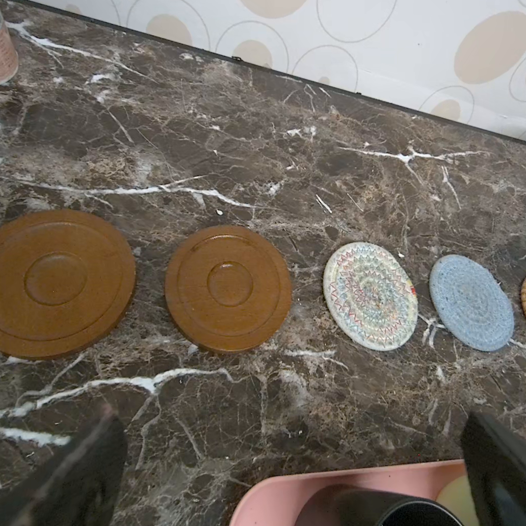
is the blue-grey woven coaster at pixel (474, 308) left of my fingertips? No.
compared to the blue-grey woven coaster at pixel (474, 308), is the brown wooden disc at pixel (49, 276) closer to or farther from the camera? Closer.
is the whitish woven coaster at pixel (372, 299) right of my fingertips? Yes.
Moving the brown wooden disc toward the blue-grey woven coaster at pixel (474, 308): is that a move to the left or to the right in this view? Right.
